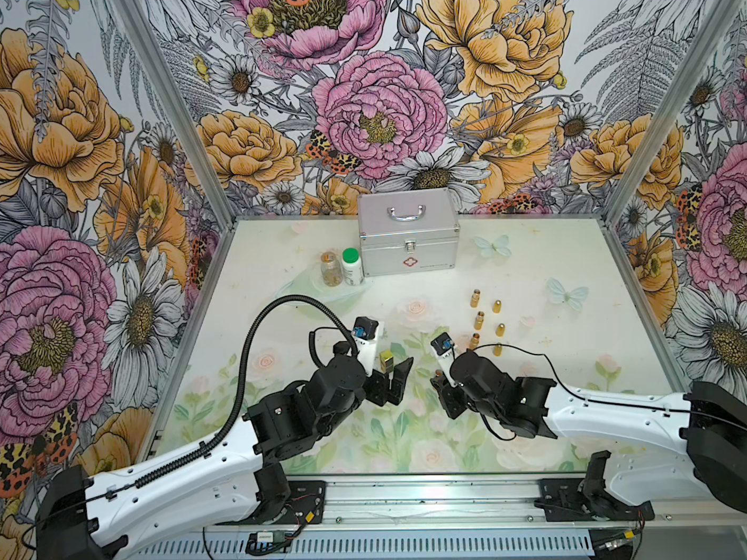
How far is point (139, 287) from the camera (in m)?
0.862
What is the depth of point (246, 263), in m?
1.133
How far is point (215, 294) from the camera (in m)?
1.064
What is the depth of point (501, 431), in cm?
84.2
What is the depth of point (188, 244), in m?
1.062
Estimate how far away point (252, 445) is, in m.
0.513
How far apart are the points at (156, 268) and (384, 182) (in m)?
0.620
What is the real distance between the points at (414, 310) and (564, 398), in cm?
51.0
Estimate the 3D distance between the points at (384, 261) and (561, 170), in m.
0.577
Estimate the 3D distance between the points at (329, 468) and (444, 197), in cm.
69.2
